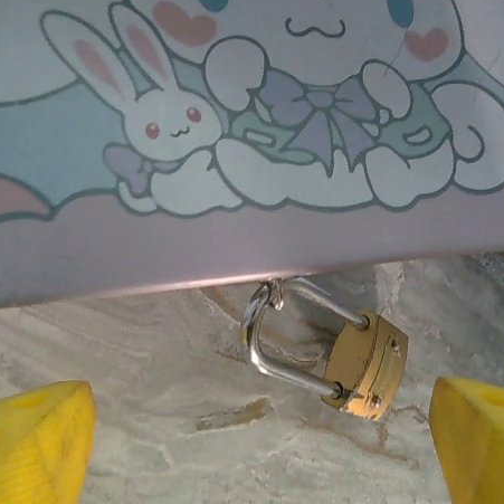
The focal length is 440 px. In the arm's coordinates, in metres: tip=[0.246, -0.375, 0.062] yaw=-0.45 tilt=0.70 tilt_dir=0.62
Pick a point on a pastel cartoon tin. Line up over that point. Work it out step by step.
Pastel cartoon tin: at (225, 135)
Where the gripper would land: (196, 367)
Offset right in the picture ≈ -0.016 m (measured in the arm's xy plane; from this camera angle, the point appears right of the landing spot)
Offset up in the picture ≈ 0.045 m
Picture right, in the arm's axes = (cos(yaw), sin(yaw)) = (cos(-0.45), sin(-0.45)) = (0.900, -0.435)
Picture up, in the arm's axes = (-sin(yaw), cos(yaw)) = (0.435, 0.900)
Move = offset right * picture right + offset up * picture up = -0.016 * (0.900, -0.435) + 0.045 * (0.435, 0.900) = (0.005, 0.047) m
Goal = tip + move = (0.246, -0.375) + (0.005, 0.047) = (0.251, -0.328) m
Distance to move = sqrt(0.005^2 + 0.047^2) = 0.047 m
Already lined up (within 0.02 m)? 0.047 >= 0.02, so no
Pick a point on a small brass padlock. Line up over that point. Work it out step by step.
Small brass padlock: at (369, 365)
Where the gripper would land: (196, 367)
Offset right in the picture ≈ 0.046 m
Offset up in the picture ≈ 0.002 m
Picture right, in the arm's axes = (cos(yaw), sin(yaw)) = (cos(-0.45), sin(-0.45)) = (0.900, -0.435)
Picture up, in the arm's axes = (-sin(yaw), cos(yaw)) = (0.435, 0.900)
Move = offset right * picture right + offset up * picture up = 0.046 * (0.900, -0.435) + 0.002 * (0.435, 0.900) = (0.042, -0.018) m
Goal = tip + move = (0.246, -0.375) + (0.042, -0.018) = (0.288, -0.393) m
Distance to move = sqrt(0.042^2 + (-0.018)^2) = 0.046 m
Already lined up (within 0.02 m)? 0.046 >= 0.02, so no
